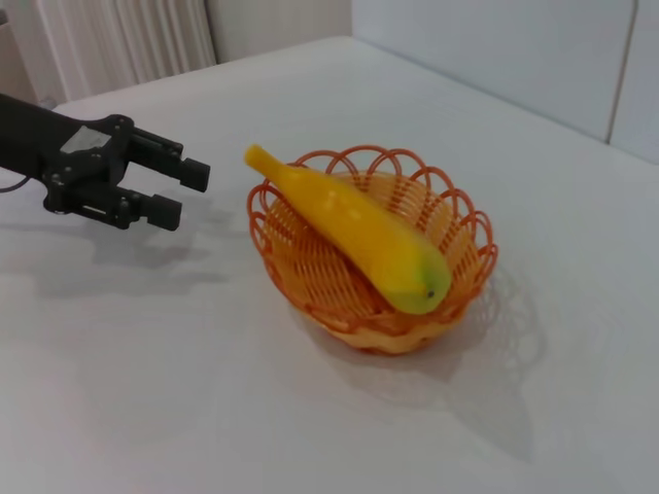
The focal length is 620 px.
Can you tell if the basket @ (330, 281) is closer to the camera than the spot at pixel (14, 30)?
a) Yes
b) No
a
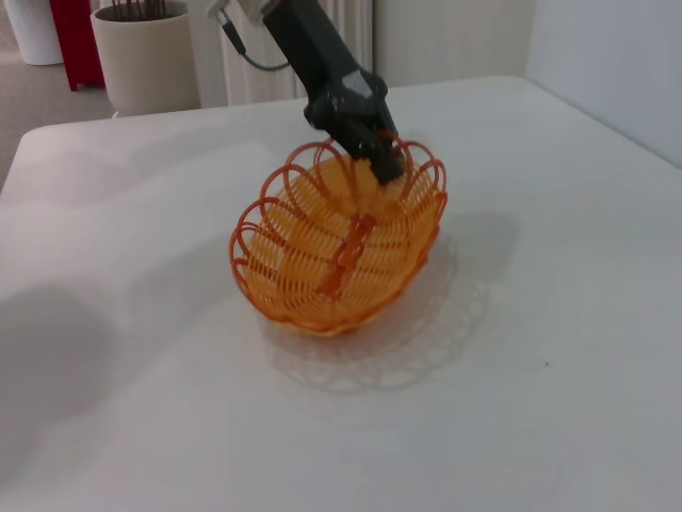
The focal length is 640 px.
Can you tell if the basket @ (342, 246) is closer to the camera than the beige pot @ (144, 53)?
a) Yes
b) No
a
